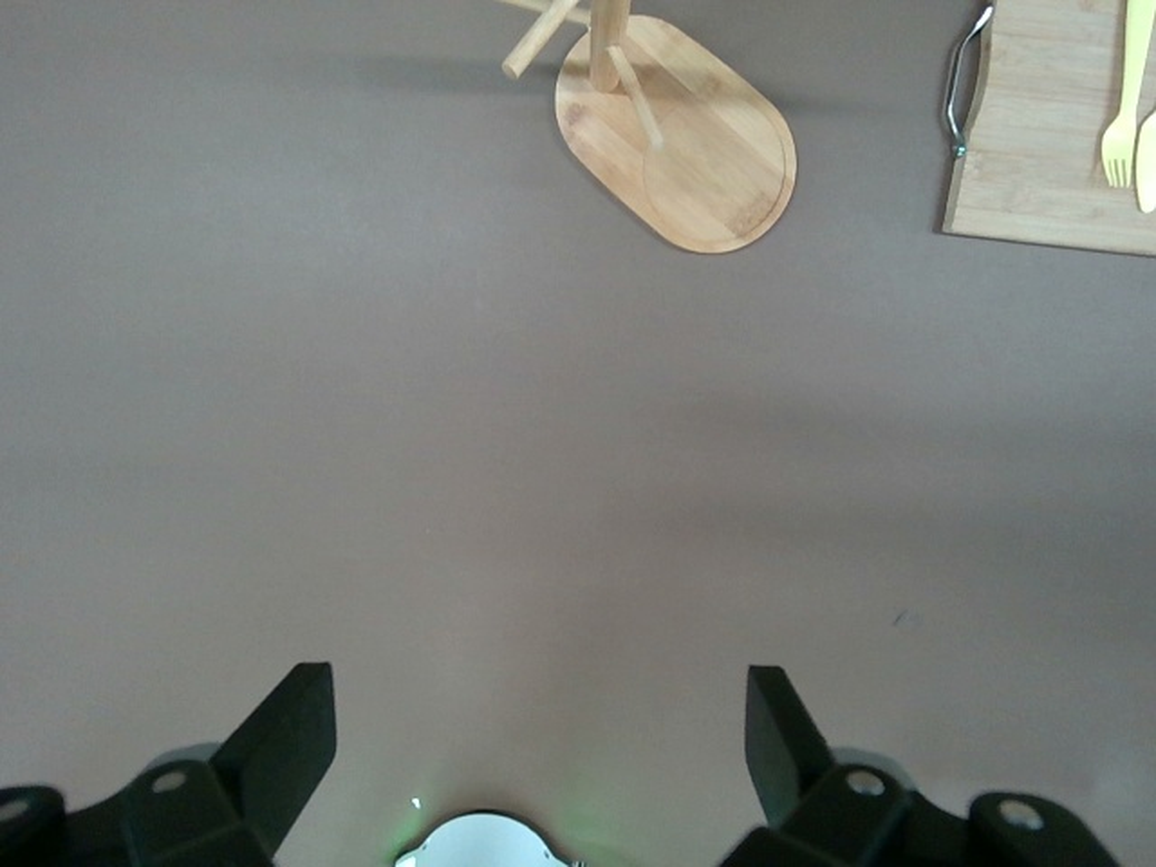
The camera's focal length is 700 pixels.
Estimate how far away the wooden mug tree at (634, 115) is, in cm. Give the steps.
Real size ≈ 13.2 cm
Edges: (587, 169), (697, 44)
Apparent size = √((697 - 587)² + (169 - 44)²) = 167 px
Depth = focal length × real size / apparent size = 700 × 13.2 / 167 = 55.3 cm
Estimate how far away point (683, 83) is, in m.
0.57
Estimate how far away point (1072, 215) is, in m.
0.59
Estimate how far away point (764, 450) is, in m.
0.65
